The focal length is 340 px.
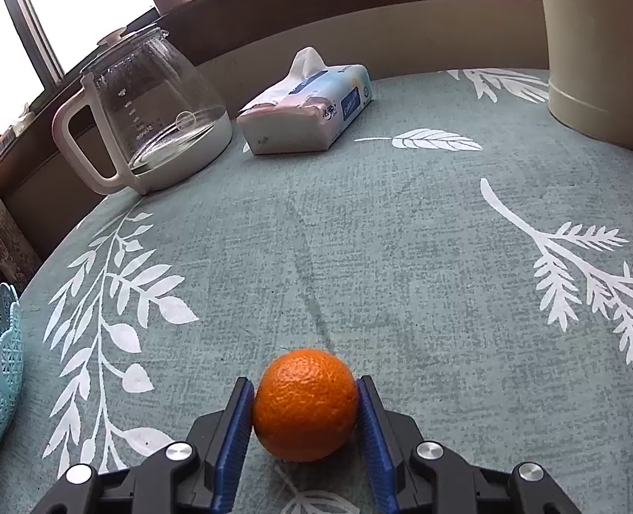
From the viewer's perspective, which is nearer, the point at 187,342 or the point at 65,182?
the point at 187,342

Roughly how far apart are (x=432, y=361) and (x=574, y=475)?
0.07 m

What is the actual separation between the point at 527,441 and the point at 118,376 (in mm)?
211

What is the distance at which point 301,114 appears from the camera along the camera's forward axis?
279 millimetres

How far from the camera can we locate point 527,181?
181mm

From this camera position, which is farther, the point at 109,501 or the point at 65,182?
the point at 65,182

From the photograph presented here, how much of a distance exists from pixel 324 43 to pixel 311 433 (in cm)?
51.7

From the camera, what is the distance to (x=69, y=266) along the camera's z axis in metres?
0.30

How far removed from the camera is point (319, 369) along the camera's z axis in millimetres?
105

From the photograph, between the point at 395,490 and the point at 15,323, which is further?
the point at 15,323

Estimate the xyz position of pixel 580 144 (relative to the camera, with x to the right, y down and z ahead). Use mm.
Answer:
(204, -94, 199)

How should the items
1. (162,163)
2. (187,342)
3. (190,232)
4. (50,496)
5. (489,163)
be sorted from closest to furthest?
1. (50,496)
2. (187,342)
3. (489,163)
4. (190,232)
5. (162,163)

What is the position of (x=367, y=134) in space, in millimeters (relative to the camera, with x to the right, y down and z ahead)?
(46, -110, 294)

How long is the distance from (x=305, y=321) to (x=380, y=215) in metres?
0.08

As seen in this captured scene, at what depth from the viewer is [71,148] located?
29.6 centimetres

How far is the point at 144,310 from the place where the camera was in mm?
210

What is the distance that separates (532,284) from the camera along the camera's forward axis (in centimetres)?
13.4

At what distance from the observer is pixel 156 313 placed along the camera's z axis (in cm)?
20.3

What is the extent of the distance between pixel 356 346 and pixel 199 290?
11.1 centimetres

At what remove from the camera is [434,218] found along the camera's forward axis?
0.18 meters

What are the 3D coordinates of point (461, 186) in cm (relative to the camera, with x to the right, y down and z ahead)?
(8.8, -4.5, 19.5)

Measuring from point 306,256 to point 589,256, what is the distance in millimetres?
155

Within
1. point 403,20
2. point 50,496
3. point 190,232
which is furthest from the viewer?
point 403,20
